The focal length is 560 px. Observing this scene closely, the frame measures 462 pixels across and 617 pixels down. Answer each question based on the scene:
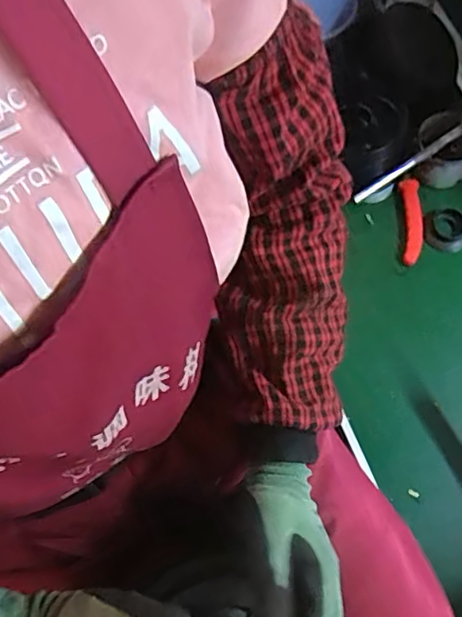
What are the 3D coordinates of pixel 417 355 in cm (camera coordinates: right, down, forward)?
(21.8, 5.6, 63.9)

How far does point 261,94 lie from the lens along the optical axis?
1.176 ft

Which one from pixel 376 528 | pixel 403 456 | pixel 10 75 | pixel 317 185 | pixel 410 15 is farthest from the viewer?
pixel 410 15

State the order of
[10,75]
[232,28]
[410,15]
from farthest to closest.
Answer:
[410,15], [232,28], [10,75]

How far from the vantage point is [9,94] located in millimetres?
214

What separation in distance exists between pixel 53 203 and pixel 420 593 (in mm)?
436

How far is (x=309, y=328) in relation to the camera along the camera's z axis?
410mm

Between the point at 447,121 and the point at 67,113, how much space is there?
599 millimetres

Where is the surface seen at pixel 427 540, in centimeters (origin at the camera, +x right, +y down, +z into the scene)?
(20.7, 24.2, 54.1)

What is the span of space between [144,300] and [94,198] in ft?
0.21

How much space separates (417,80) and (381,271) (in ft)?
0.80

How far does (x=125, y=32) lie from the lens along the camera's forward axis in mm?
236

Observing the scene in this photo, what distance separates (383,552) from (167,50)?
16.53 inches

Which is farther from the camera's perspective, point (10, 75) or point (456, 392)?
point (456, 392)

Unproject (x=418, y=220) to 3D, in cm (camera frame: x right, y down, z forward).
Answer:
(23.1, -10.2, 70.2)

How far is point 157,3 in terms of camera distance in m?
0.24

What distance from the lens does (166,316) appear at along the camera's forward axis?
0.32 m

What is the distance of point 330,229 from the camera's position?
1.393ft

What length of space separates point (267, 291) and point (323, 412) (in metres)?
0.10

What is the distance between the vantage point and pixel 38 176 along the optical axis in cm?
22.4

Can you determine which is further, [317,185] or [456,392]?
[456,392]

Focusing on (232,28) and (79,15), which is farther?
(232,28)

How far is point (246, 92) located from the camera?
354 mm
